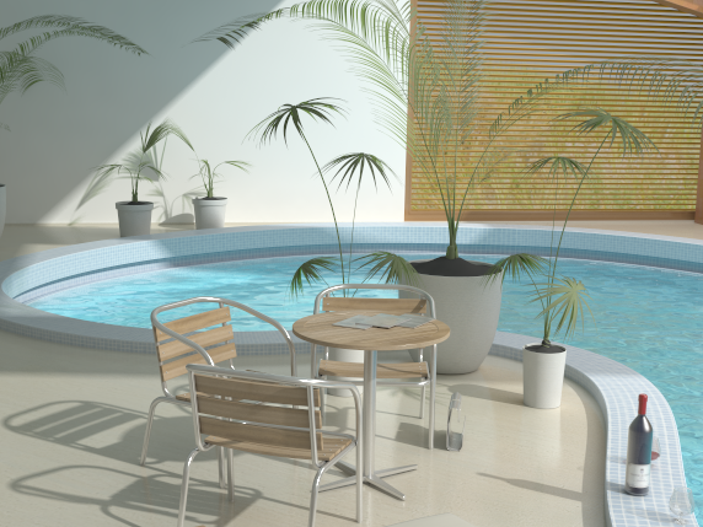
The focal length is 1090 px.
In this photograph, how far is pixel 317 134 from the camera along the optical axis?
1329 centimetres

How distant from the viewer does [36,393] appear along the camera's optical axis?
622 centimetres

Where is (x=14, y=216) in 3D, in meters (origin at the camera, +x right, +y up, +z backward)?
(-3.90, 0.54, -12.78)

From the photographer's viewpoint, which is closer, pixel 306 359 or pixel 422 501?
pixel 422 501

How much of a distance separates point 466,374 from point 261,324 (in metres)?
2.79

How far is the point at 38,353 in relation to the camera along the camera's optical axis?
23.3ft

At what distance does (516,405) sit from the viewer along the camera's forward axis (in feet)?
20.1

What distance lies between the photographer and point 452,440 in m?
5.51

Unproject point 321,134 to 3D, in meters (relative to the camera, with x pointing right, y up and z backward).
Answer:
(-0.36, 1.57, -13.30)

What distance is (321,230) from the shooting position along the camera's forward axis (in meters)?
12.7

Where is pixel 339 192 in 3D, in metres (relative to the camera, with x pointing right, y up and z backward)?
(-0.14, 0.88, -13.47)

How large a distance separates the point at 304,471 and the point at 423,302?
114 cm

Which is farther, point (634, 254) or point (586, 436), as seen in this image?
point (634, 254)

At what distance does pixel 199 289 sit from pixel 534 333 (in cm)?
339

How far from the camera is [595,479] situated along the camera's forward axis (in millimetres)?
5018

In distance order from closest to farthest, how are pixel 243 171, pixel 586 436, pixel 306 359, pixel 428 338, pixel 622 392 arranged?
pixel 428 338 < pixel 586 436 < pixel 622 392 < pixel 306 359 < pixel 243 171

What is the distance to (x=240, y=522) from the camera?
176 inches

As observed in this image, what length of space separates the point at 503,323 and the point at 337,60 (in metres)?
5.06

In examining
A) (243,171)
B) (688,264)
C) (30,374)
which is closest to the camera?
(30,374)

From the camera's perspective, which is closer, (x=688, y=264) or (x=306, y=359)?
(x=306, y=359)

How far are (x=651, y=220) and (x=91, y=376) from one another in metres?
9.79

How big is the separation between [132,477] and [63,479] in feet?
0.99

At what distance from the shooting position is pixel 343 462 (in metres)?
5.12
